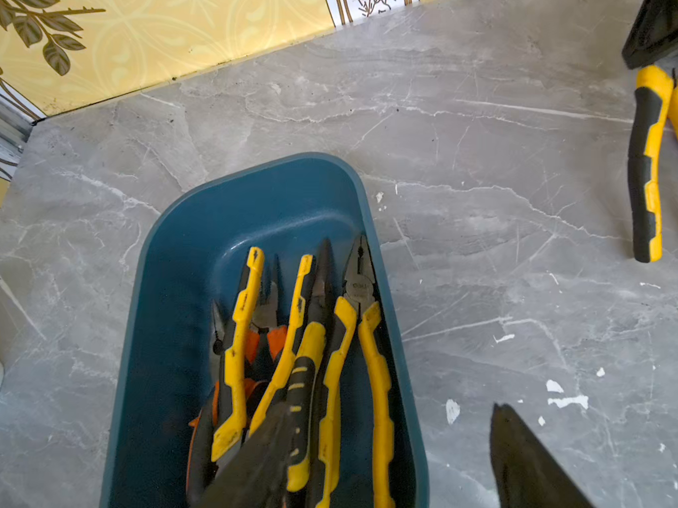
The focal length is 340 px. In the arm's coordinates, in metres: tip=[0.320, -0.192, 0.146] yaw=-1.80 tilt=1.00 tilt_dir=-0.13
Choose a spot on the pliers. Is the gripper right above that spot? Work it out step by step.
Pliers: at (358, 313)
Where the gripper would land: (410, 428)
Gap right in the image ≈ -0.037 m
Gap up in the image ≈ 0.066 m
Image right, in the arm's axes = (cos(yaw), sin(yaw)) = (cos(-1.80), sin(-1.80)) = (-0.227, -0.974)
Image up, in the arm's axes = (-sin(yaw), cos(yaw)) = (0.974, -0.227)
Move = gap right × image right + gap up × image up = -0.037 × (-0.227, -0.974) + 0.066 × (0.974, -0.227) = (0.073, 0.021) m
Goal = tip + move = (0.320, -0.192) + (0.073, 0.021) = (0.393, -0.171) m
Length of the move = √(0.073² + 0.021²) = 0.076 m
Lined up (within 0.02 m)? 0.076 ≥ 0.02, so no
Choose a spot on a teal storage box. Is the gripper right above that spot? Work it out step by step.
Teal storage box: at (294, 199)
Where the gripper would land: (410, 428)
Gap right in the image ≈ -0.096 m
Gap up in the image ≈ 0.161 m
Image right, in the arm's axes = (cos(yaw), sin(yaw)) = (cos(-1.80), sin(-1.80)) = (-0.227, -0.974)
Image up, in the arm's axes = (-sin(yaw), cos(yaw)) = (0.974, -0.227)
Move = gap right × image right + gap up × image up = -0.096 × (-0.227, -0.974) + 0.161 × (0.974, -0.227) = (0.179, 0.057) m
Goal = tip + move = (0.320, -0.192) + (0.179, 0.057) = (0.499, -0.135) m
Length of the move = √(0.179² + 0.057²) = 0.188 m
Lined up (within 0.02 m)? 0.188 ≥ 0.02, so no
